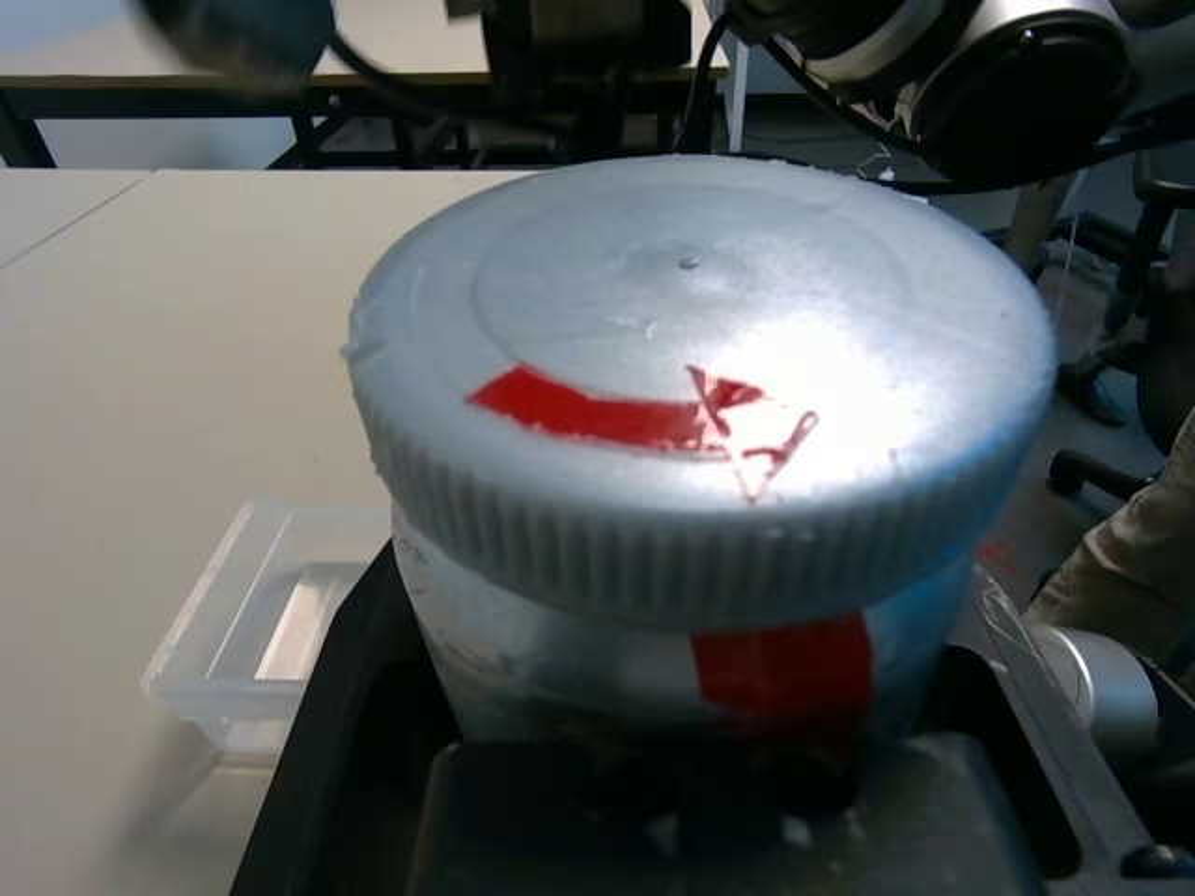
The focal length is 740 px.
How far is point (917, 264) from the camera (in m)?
0.071
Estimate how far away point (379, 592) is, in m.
0.090
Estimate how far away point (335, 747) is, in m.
0.073
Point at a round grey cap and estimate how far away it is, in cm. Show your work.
Location: (674, 392)
Edges: (355, 393), (1048, 393)
Span in pixels = 1048 − 355 = 693 px
Actual span ≈ 5.8 cm
Distance = focal length × actual span / span in pixels = 740 × 5.8 / 693 = 6.2 cm
